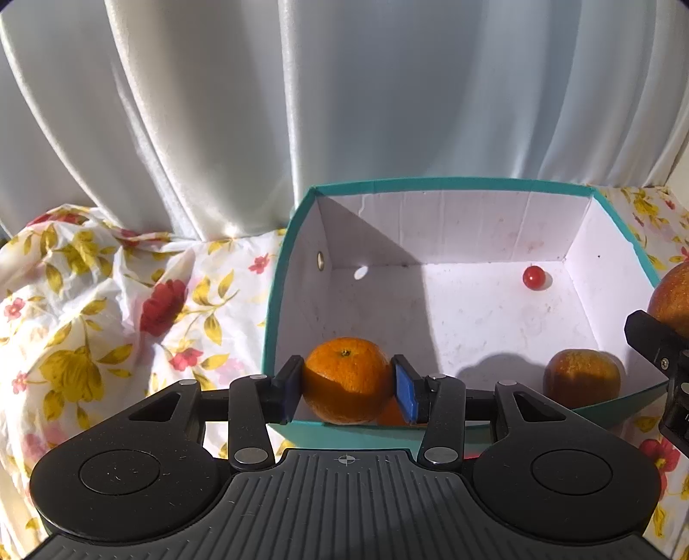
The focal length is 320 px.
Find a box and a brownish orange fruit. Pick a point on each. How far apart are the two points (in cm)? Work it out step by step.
Box: at (414, 267), depth ≈ 34.0 cm
Brownish orange fruit: at (348, 374), depth ≈ 12.3 cm
Gap across the image ≈ 9.1 cm
Depth gap = 34.0 − 12.3 = 21.7 cm
Distance = √(gap across the image² + depth gap²) = √(9.1² + 21.7²) = 23.5 cm
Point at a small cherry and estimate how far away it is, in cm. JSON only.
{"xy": [534, 275], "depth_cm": 29.2}
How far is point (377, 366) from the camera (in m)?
0.128
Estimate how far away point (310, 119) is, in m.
0.291
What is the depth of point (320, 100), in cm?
27.7
